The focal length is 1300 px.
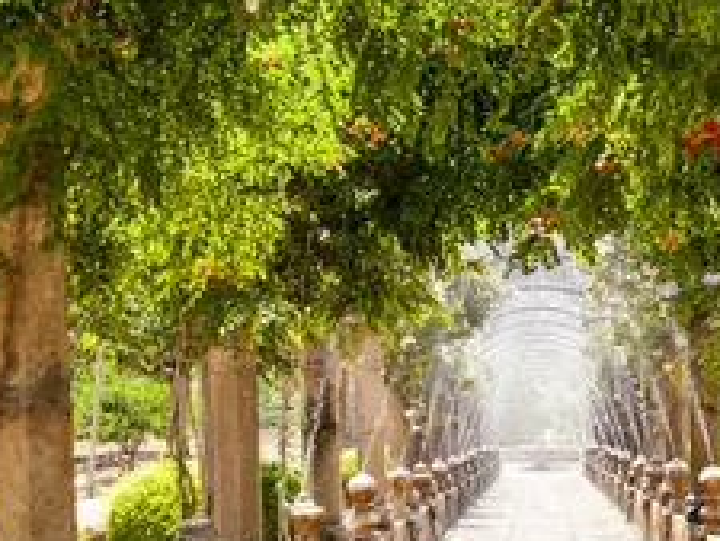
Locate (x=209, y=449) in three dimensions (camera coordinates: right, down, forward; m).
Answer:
(-0.92, 1.11, 8.12)

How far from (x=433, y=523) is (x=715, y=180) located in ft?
47.2

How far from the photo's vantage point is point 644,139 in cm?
419

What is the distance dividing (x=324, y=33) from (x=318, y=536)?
592cm

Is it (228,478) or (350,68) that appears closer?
(350,68)

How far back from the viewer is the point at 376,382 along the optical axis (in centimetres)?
1512

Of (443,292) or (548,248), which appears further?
(443,292)

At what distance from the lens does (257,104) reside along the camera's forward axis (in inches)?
204

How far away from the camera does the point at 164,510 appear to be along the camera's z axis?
38.9 feet

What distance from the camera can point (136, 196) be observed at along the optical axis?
17.0ft

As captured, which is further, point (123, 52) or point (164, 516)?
point (164, 516)

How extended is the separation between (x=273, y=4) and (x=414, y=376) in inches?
652

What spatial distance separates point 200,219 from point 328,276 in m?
2.64

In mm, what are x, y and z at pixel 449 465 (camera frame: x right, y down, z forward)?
(1792, 3912, 25861)

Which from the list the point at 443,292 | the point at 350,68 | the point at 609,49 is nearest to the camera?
the point at 609,49

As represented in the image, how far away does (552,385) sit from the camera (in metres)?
77.7

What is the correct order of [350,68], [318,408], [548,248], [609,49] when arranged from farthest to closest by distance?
[318,408]
[548,248]
[350,68]
[609,49]

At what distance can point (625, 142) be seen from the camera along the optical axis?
4.78 m

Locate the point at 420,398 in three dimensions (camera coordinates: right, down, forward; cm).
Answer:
(111, 234, 2370)

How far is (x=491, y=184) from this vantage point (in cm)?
669

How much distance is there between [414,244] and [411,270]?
41.6 inches

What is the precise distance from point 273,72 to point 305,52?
27 cm

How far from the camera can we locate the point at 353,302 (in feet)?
28.5
